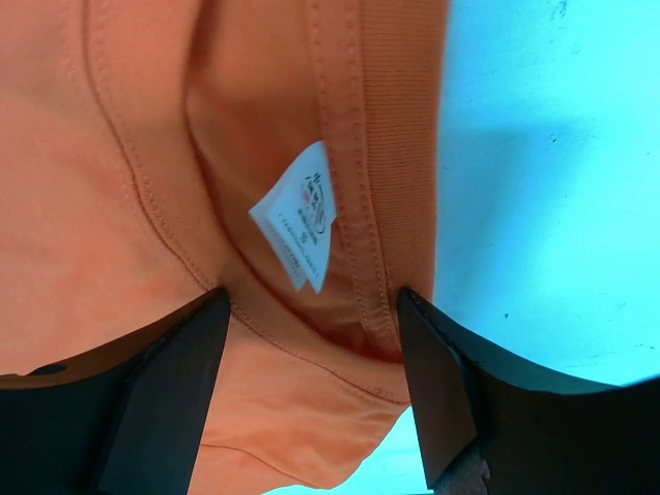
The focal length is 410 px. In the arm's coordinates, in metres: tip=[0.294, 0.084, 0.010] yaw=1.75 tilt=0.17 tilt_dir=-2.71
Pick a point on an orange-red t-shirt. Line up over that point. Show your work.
Orange-red t-shirt: at (103, 155)
Going straight down, the gripper lands at: (313, 298)
Error right in the image ≈ -0.060 m
Error up in the image ≈ 0.057 m
Image right, in the arm's axes = (cos(yaw), sin(yaw)) = (cos(1.75), sin(1.75)) = (-0.178, 0.984)
Image up, in the arm's axes = (-sin(yaw), cos(yaw)) = (-0.984, -0.178)
Move = error right × image right + error up × image up = -0.060 × (-0.178, 0.984) + 0.057 × (-0.984, -0.178) = (-0.045, -0.069) m
Target = tip + move = (0.294, 0.084) + (-0.045, -0.069) = (0.249, 0.015) m
Distance to move = √((-0.045)² + (-0.069)²) = 0.082 m
Lined up to begin with (within 0.02 m)? 0.082 ≥ 0.02, so no
